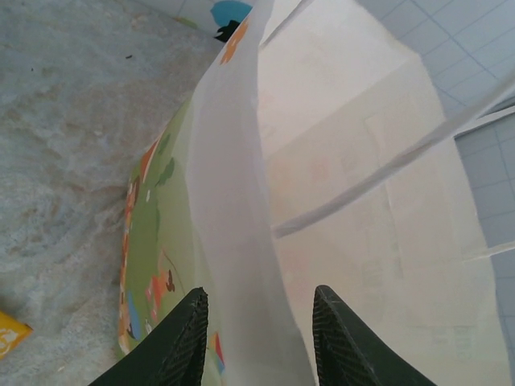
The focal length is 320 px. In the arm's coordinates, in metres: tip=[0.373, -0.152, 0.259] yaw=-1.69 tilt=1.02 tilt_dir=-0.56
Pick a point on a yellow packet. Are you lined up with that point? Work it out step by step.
Yellow packet: at (13, 331)
Where the gripper would land if it went straight down: (260, 303)
Error right in the image ~ -0.064 m
Error up in the image ~ -0.011 m
Image right, in the arm's axes = (cos(yaw), sin(yaw)) = (cos(-1.69), sin(-1.69)) = (-0.119, -0.993)
Image up, in the arm's axes = (-sin(yaw), cos(yaw)) = (0.993, -0.119)
Move = error right * image right + error up * image up = -0.064 * (-0.119, -0.993) + (-0.011) * (0.993, -0.119) = (-0.003, 0.065) m
Target = tip + move = (0.373, -0.152) + (-0.003, 0.065) = (0.370, -0.087) m
Distance to move = sqrt((-0.003)**2 + 0.065**2) = 0.065 m
Lined up (within 0.02 m)? 0.065 >= 0.02, so no
